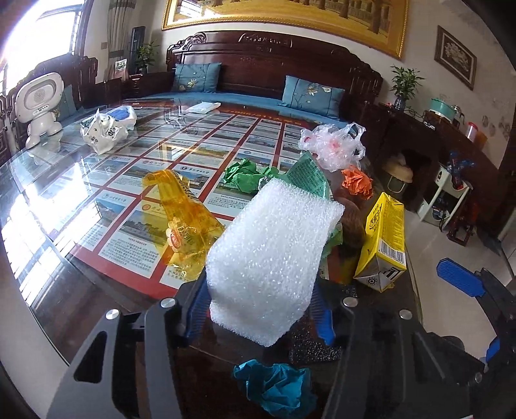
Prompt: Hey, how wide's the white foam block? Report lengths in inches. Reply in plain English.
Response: 1.9 inches, roughly.

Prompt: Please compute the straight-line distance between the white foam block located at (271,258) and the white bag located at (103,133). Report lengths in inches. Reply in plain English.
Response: About 17.7 inches.

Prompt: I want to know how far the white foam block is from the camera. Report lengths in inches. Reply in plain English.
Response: It's roughly 3.4 inches from the lens.

